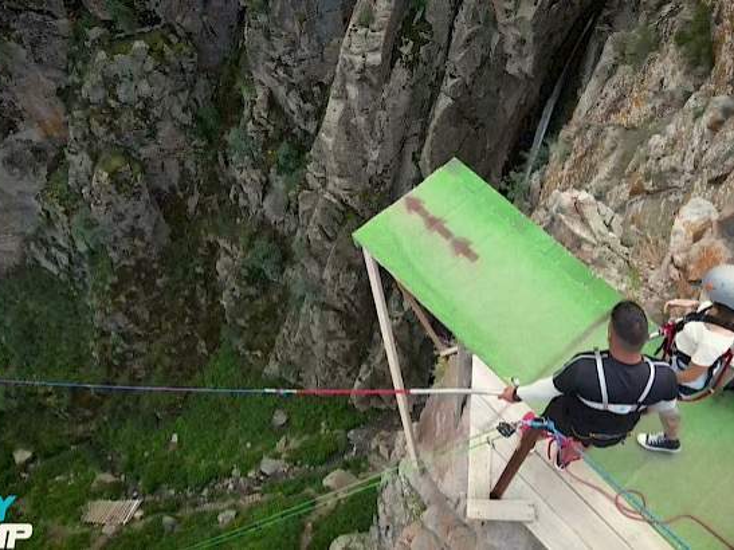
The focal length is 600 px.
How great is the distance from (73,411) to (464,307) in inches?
873

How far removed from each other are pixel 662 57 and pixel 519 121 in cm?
670

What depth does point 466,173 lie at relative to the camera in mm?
7541

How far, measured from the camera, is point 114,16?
20.7 m

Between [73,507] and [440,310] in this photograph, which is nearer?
[440,310]

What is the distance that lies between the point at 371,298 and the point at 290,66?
8.17 metres

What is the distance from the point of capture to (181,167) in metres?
23.2

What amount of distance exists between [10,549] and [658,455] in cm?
2238

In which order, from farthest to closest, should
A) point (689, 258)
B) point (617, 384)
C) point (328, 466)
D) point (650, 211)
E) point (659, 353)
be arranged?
1. point (328, 466)
2. point (650, 211)
3. point (689, 258)
4. point (659, 353)
5. point (617, 384)

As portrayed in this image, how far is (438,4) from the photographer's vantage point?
1651 centimetres

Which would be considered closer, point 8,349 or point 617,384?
point 617,384

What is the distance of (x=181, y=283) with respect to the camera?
2405cm

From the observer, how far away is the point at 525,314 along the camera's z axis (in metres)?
6.25

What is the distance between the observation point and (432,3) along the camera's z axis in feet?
54.4

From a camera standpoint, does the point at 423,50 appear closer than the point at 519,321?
No

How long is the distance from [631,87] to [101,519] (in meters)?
21.1

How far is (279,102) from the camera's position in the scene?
20813 mm

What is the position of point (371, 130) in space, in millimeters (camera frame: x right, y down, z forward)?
(132, -4369, 18177)

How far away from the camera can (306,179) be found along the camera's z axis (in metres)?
20.5

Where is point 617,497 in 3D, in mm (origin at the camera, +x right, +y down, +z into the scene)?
(2407, 2128, 5674)

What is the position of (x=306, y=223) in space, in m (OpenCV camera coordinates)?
(-2.07, -1.78, 20.80)

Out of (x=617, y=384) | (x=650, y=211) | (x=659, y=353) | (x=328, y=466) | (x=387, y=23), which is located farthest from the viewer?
(x=328, y=466)

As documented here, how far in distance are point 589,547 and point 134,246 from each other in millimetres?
21026
